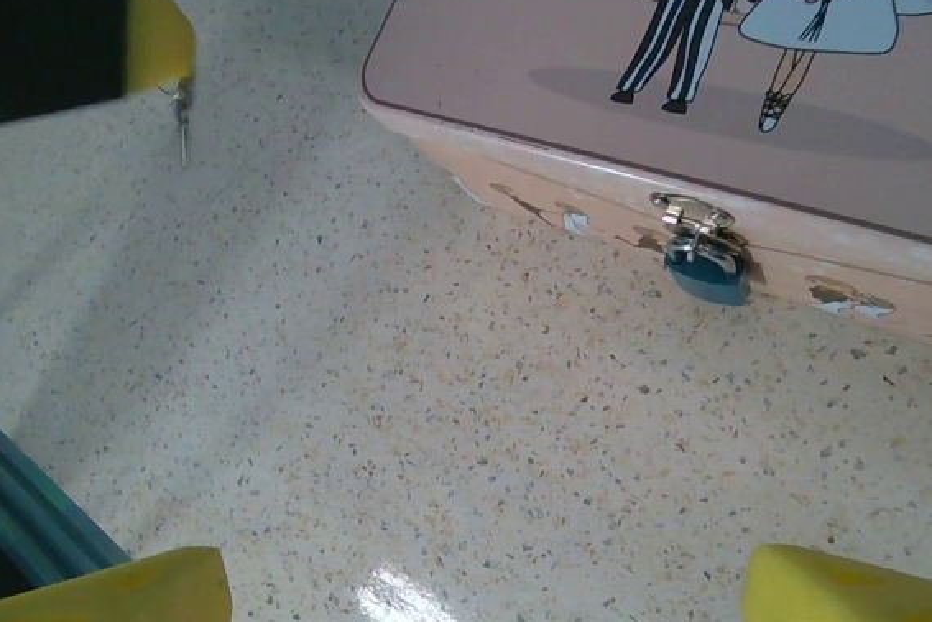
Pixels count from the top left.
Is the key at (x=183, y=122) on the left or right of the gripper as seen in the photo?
left
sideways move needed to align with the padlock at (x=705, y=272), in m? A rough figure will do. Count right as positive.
+0.07
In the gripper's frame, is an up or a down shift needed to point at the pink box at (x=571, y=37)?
up
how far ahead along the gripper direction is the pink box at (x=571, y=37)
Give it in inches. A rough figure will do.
5
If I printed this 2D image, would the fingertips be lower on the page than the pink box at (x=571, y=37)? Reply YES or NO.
YES
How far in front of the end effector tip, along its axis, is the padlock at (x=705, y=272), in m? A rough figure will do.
0.12
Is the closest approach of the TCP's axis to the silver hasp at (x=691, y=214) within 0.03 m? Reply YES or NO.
NO
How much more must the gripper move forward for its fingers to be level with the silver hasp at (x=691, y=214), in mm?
101
